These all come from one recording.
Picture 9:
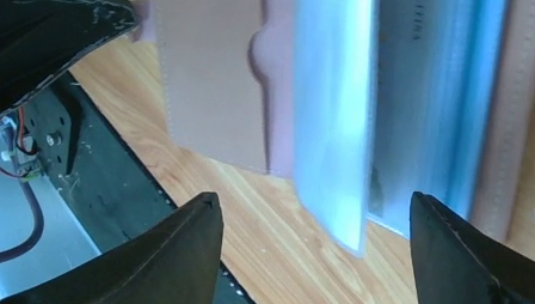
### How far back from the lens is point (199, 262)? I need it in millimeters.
122 millimeters

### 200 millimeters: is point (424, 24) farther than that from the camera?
no

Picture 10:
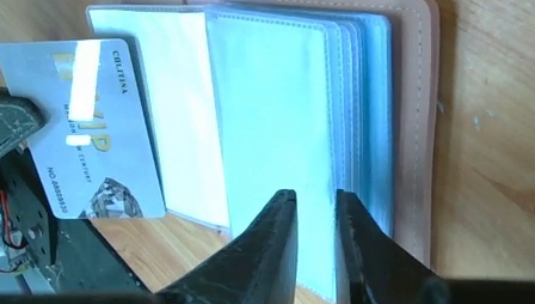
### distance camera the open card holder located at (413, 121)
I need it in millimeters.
137 millimeters

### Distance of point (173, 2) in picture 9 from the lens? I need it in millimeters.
211 millimeters

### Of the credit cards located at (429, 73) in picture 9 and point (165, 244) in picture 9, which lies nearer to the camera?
point (165, 244) in picture 9

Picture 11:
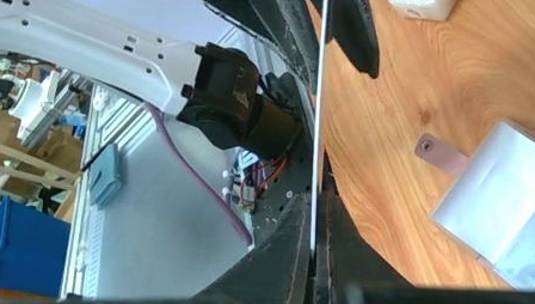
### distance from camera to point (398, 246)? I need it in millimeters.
437 millimeters

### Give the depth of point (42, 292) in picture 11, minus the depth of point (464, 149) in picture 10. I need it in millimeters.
2656 millimeters

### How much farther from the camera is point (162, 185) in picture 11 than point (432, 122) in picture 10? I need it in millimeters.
681 millimeters

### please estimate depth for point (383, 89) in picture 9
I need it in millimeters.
159 millimeters

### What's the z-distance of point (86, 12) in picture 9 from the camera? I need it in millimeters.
235 millimeters

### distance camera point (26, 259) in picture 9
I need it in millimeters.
565 millimeters

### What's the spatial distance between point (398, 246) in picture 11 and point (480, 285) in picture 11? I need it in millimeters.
84 millimeters

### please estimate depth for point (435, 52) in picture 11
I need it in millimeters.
494 millimeters

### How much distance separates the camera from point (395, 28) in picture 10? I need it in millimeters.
131 millimeters

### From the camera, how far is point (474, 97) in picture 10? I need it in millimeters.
127 millimeters

